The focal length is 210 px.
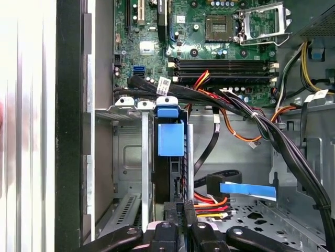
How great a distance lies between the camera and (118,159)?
316 mm

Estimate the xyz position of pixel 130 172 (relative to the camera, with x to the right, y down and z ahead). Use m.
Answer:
(-0.055, 0.066, 0.316)

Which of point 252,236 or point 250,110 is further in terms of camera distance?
point 250,110

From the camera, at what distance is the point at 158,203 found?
0.170 metres

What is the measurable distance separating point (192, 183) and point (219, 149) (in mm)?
160

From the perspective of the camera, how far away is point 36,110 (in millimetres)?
322

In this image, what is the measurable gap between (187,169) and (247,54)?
0.223 metres

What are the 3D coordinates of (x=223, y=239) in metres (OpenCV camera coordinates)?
(0.028, 0.055, 0.101)

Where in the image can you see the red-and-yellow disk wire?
[212,202]

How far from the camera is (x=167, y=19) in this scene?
0.252 metres

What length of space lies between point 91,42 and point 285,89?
27.9cm

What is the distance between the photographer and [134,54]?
30.8 centimetres

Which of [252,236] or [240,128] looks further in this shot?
[240,128]

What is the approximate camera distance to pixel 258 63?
0.998 ft

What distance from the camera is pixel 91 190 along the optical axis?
15.6 cm

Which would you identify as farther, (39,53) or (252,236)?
(39,53)

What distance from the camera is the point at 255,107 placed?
0.312 m

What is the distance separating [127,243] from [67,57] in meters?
0.130
